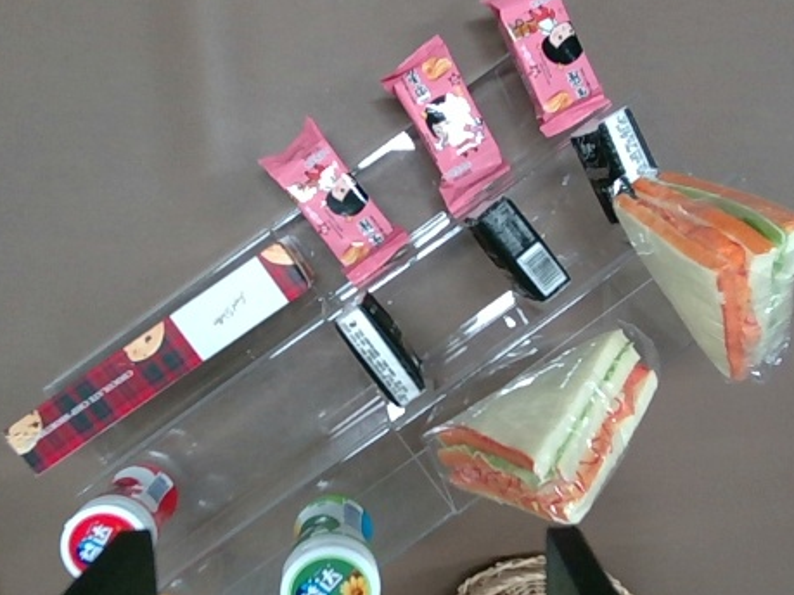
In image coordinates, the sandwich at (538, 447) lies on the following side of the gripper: right.
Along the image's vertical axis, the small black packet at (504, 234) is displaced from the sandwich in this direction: up.
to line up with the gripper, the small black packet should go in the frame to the left.
